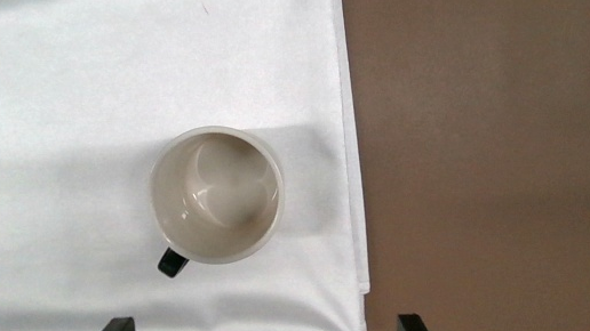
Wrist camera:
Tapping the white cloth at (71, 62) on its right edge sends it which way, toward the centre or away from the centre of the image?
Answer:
Away from the centre.
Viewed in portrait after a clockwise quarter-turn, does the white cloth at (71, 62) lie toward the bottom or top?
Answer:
Top.
